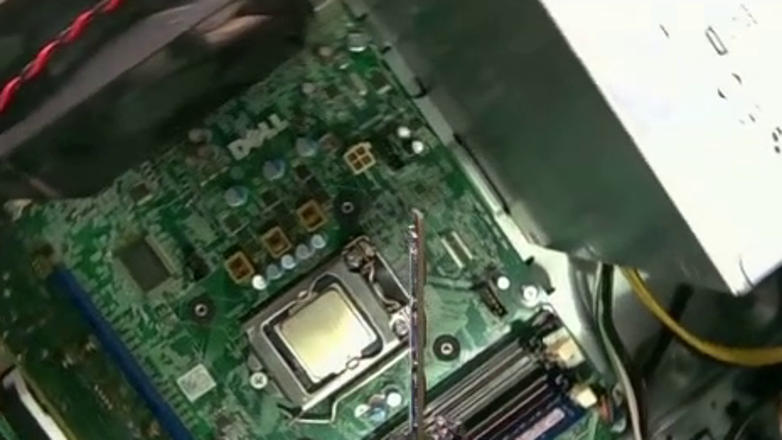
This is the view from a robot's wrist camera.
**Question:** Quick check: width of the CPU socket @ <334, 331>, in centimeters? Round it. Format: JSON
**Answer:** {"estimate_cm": 7}

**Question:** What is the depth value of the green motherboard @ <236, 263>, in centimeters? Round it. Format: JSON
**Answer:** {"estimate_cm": 28}

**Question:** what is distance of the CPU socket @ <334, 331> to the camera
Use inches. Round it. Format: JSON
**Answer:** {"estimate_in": 11}

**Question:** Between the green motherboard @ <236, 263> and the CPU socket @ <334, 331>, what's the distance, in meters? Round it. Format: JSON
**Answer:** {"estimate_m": 0.05}

